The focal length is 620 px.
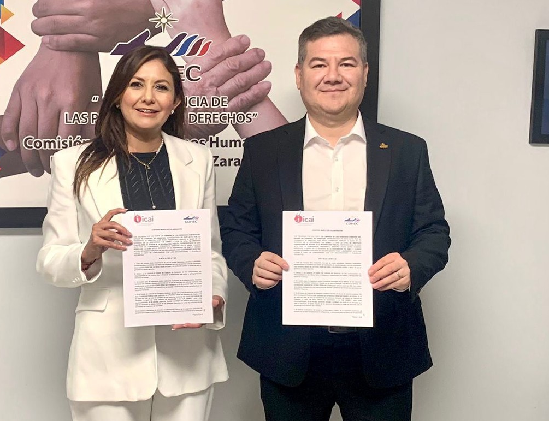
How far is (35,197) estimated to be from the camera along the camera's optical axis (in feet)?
7.17

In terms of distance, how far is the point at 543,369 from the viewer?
2.53 meters

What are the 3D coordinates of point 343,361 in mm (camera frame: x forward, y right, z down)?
(1700, 185, 404)

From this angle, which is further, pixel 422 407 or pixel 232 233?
pixel 422 407

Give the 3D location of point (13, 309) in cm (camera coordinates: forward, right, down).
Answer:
(226, -96, 36)

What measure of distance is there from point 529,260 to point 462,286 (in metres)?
0.28

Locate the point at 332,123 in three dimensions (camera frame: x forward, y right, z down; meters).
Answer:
(1.75, 0.16, -0.24)

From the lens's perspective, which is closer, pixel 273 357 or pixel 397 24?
pixel 273 357

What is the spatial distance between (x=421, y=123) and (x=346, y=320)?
105cm

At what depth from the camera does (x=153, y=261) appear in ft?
5.16

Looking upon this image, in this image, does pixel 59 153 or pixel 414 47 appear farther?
pixel 414 47

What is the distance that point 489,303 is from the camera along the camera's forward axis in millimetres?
2480

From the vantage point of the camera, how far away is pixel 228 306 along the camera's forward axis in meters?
2.36

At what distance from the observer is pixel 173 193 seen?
168cm

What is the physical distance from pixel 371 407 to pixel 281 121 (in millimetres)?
1058

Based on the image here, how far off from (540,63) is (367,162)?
1077mm

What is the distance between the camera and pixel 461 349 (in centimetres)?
249

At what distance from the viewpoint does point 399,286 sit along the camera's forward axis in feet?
5.30

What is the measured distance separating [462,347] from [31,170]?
1.76 m

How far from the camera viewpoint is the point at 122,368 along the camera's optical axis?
163cm

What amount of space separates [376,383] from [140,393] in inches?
24.4
